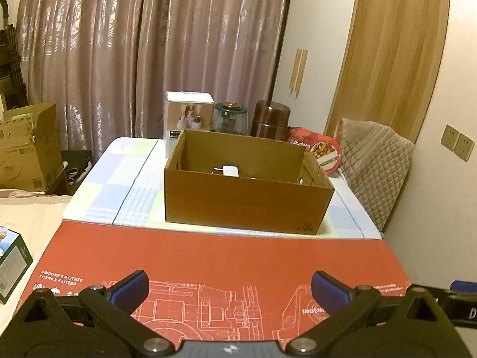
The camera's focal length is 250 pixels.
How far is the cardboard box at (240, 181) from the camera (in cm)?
48.5
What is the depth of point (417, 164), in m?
0.903
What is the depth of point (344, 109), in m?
0.805
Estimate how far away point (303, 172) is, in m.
0.650
